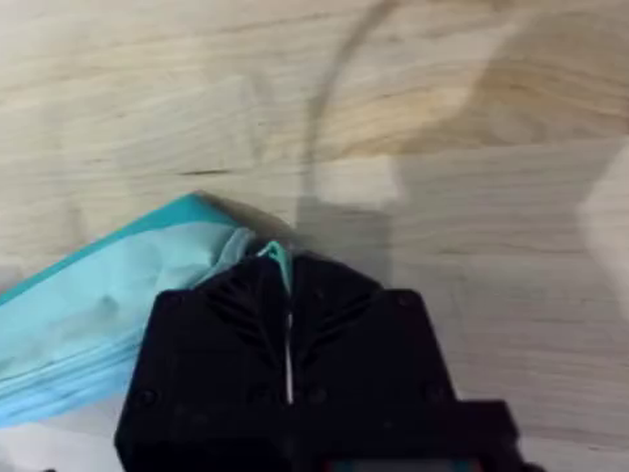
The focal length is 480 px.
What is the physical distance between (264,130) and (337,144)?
1.45 inches

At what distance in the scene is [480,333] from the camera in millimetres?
226

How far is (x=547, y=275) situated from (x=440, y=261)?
0.141 ft

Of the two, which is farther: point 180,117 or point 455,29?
point 180,117

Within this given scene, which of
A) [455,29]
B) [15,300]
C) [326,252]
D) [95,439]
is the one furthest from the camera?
[95,439]

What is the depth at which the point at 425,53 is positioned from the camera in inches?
7.73

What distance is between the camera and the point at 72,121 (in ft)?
0.863

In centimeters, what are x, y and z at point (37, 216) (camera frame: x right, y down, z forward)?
(-17.7, -1.2, 29.5)

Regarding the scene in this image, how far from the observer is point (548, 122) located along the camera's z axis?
0.626 ft

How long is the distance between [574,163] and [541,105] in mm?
26

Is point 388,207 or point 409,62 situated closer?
point 409,62

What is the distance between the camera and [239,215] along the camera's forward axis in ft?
0.813

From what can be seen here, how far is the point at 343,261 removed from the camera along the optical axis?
23.7 cm

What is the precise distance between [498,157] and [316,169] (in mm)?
79

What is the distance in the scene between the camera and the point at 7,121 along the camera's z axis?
279 millimetres

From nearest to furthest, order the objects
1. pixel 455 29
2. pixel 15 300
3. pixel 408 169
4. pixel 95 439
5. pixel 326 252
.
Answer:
pixel 455 29 → pixel 408 169 → pixel 326 252 → pixel 15 300 → pixel 95 439

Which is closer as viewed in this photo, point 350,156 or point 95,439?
point 350,156

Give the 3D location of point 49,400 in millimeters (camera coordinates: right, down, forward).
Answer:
(-124, 77, 218)

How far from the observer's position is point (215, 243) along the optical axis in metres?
0.229

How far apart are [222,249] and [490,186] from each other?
12.4 cm

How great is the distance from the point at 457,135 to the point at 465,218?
3.6 centimetres

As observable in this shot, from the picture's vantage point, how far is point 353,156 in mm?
219

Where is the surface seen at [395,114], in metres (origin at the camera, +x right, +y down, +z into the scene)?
(0.034, -0.052, 0.208)
